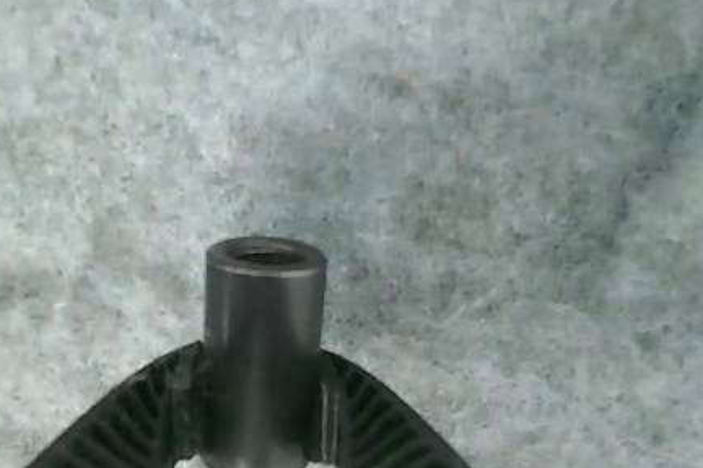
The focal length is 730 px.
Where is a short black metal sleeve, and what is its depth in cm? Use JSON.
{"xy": [262, 309], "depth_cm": 10.9}
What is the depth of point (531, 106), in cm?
13.0
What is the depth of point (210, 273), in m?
0.111
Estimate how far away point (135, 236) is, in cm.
13.9
